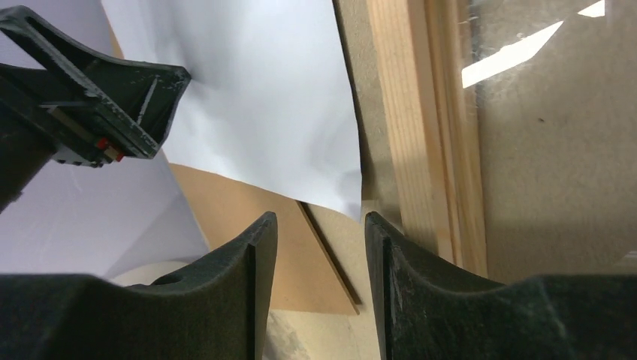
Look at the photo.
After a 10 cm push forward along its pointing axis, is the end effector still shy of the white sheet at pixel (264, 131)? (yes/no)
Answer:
no
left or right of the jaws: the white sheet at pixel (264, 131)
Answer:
left
